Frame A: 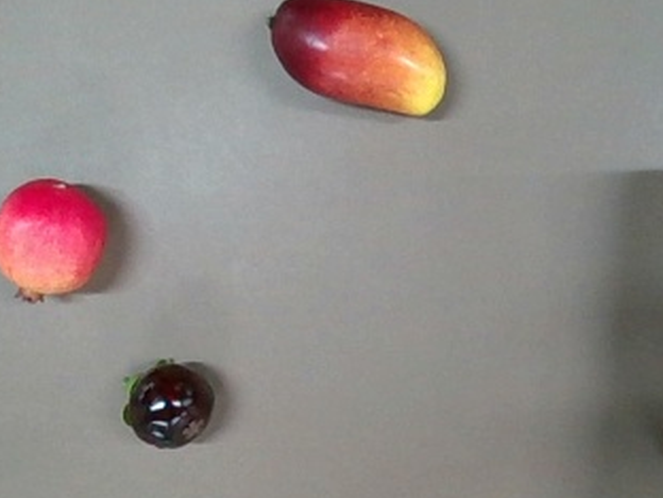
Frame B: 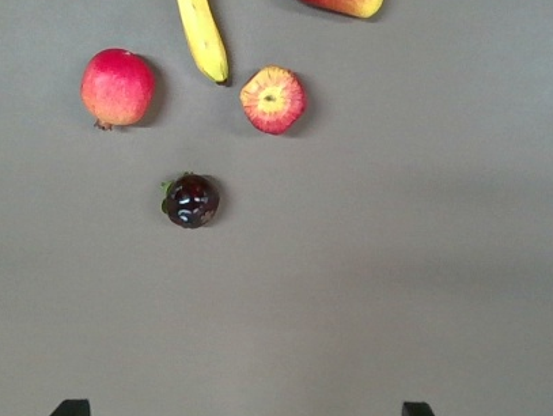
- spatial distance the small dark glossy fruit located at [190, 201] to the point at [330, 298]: 20.6 cm
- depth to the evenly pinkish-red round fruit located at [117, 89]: 54.1 cm
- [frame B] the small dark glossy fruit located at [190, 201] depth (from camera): 57.5 cm
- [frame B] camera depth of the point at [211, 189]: 59.1 cm
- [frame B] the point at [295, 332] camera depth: 64.8 cm
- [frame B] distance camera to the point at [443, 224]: 60.8 cm
